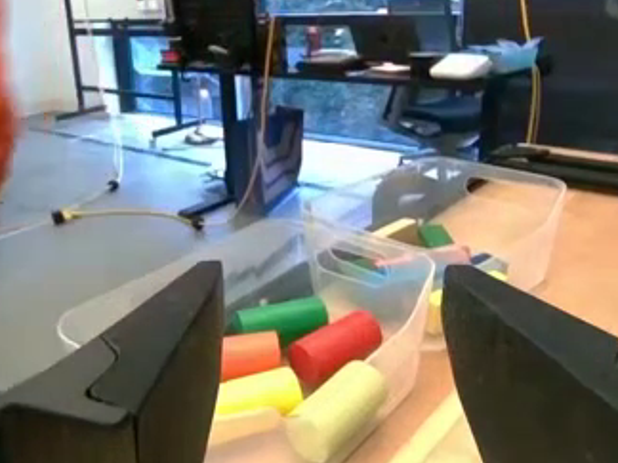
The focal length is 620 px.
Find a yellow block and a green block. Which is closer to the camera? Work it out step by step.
Yellow block: at (340, 408), depth ≈ 32.9 cm
Green block: at (437, 231), depth ≈ 57.9 cm
Compare the depths: 32.9 < 57.9
Answer: yellow block
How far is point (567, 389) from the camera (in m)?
0.068
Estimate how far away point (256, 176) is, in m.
3.022
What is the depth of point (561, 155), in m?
0.806
